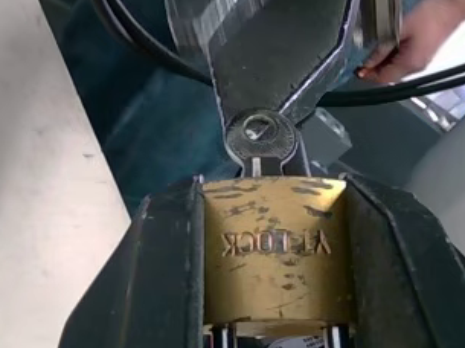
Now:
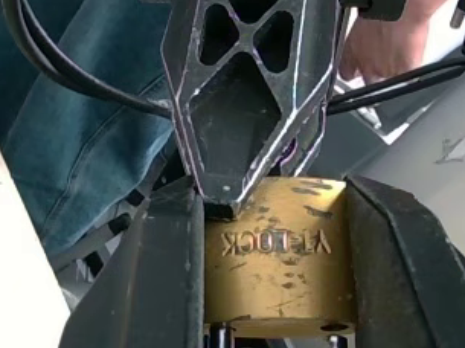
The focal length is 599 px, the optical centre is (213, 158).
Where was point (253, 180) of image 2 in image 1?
moved
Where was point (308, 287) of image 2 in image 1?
moved
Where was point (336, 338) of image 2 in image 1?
on the gripper
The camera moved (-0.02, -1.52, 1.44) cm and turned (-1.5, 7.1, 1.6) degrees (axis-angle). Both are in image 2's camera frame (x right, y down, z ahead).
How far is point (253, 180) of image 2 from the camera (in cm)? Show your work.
In image 1: it moved, so can't triangulate
Depth ≈ 9.4 cm
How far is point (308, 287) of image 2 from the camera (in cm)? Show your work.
In image 1: it moved, so can't triangulate
Depth ≈ 8.7 cm
